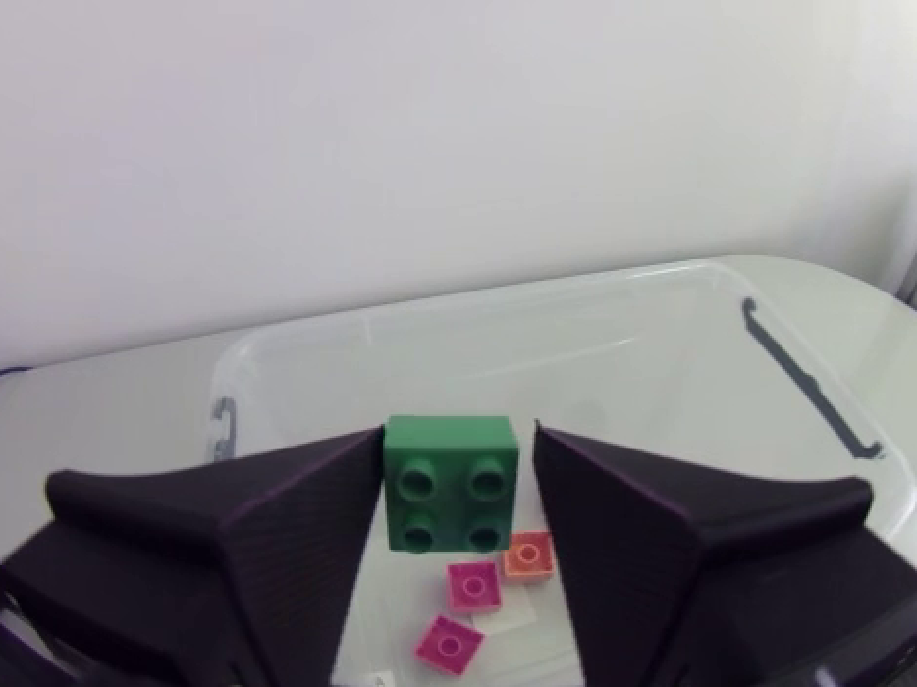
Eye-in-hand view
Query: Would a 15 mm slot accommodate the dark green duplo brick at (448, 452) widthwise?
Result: no
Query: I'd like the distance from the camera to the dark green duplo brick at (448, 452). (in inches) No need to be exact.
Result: From where the picture was taken, the dark green duplo brick at (448, 452) is about 4 in away.
